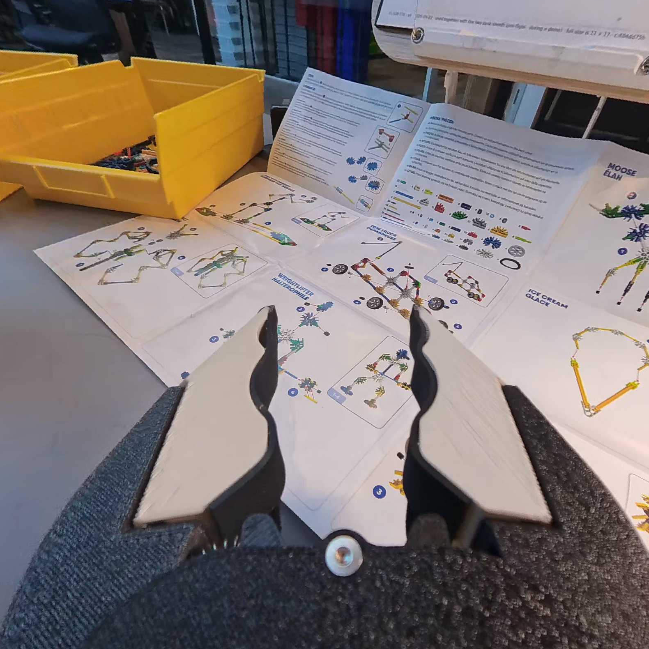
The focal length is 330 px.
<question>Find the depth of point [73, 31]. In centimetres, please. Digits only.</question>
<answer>281.8</answer>
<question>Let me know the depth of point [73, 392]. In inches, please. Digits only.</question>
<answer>8.8</answer>
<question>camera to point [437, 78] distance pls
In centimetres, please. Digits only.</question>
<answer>358.9</answer>
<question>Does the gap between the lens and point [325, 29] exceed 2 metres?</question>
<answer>yes</answer>
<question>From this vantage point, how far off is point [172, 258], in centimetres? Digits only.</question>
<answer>33.4</answer>
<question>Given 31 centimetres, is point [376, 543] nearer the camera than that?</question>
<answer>yes</answer>
